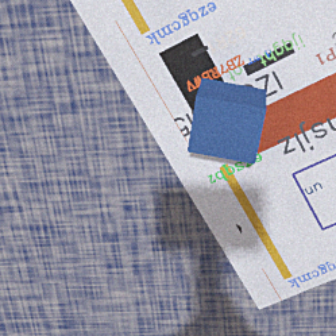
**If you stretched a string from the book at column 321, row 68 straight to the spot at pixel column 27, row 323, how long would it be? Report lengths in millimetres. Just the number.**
212

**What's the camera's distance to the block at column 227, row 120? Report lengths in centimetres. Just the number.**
25.4

